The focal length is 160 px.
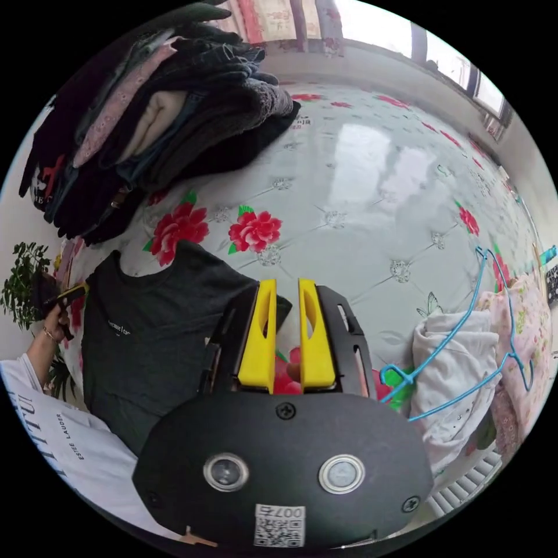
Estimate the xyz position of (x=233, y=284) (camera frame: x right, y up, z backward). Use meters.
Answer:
(-0.061, 0.000, -0.211)

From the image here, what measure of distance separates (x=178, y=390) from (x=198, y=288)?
0.15 m

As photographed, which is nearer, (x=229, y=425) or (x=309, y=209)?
(x=229, y=425)

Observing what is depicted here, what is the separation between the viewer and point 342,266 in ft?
0.67

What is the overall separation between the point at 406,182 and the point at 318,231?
0.24 m

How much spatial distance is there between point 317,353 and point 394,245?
22.1 centimetres

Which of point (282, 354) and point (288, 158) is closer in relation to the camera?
point (282, 354)

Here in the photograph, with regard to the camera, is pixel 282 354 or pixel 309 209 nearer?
pixel 282 354

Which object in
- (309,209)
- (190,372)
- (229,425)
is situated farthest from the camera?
(309,209)

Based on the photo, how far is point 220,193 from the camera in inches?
10.47

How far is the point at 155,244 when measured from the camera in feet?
0.85

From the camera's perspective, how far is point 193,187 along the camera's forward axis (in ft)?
0.94

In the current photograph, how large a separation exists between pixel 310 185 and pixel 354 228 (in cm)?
10.7

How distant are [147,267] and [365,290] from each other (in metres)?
0.37

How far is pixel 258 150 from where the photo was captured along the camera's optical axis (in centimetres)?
26.2

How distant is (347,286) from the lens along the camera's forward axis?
19.5 cm

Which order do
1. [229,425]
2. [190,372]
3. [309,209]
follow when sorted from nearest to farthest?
[229,425] → [190,372] → [309,209]

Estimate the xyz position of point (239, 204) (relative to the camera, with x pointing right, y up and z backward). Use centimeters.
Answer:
(-7.0, 13.6, -25.2)

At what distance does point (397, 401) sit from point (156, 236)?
48.6cm

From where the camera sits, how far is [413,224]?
205 millimetres

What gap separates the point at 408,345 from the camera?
0.16 meters

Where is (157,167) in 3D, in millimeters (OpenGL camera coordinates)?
(-263, 251, -235)

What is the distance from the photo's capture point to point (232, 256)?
0.744ft
